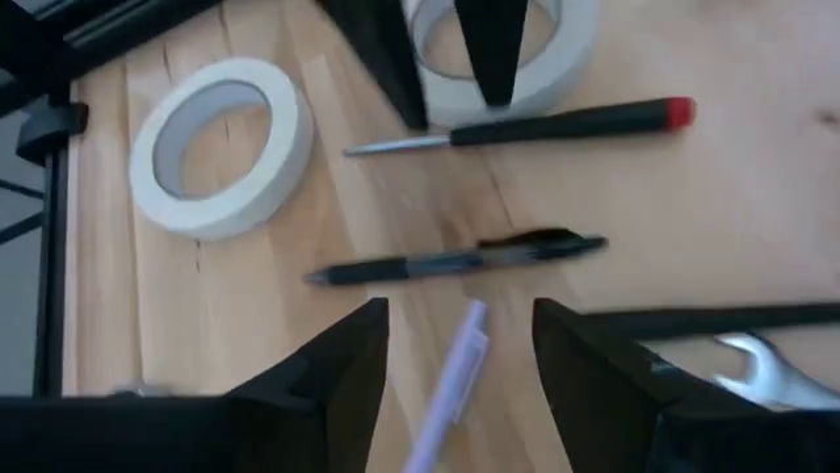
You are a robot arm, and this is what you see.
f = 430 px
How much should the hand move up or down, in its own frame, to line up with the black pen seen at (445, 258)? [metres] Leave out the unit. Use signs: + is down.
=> 0.02
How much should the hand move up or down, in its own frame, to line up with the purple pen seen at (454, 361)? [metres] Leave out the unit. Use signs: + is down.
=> 0.06
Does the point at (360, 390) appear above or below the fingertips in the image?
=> below
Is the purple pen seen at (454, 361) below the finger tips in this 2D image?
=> yes
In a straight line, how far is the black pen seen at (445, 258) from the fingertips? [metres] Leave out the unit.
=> 0.09
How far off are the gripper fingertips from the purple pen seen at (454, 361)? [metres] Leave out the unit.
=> 0.08
